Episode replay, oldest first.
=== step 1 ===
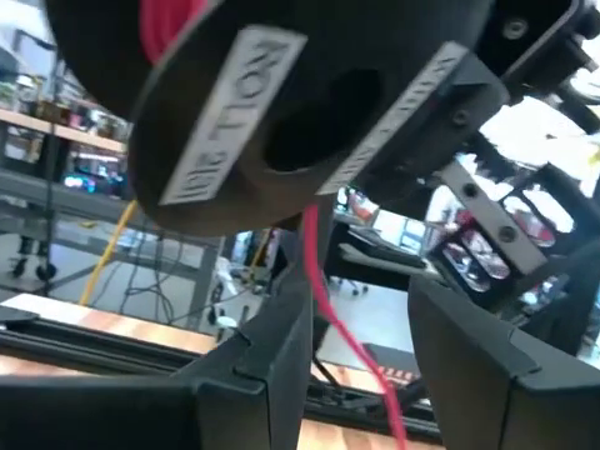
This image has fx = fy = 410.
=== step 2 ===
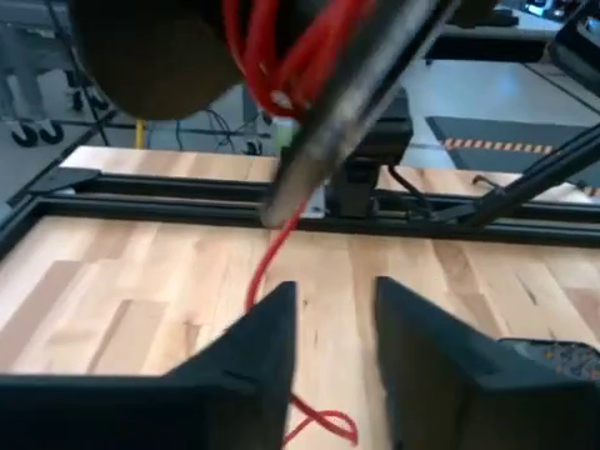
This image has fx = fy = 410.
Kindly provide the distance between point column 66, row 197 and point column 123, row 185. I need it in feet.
0.2 feet
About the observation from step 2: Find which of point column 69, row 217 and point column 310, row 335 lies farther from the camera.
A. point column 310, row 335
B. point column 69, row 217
B. point column 69, row 217
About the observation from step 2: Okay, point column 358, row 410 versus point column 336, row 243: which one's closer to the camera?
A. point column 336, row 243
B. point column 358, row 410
B. point column 358, row 410
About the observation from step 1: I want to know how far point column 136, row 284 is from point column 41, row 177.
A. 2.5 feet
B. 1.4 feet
A. 2.5 feet
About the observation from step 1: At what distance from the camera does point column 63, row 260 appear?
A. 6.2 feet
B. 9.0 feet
B. 9.0 feet
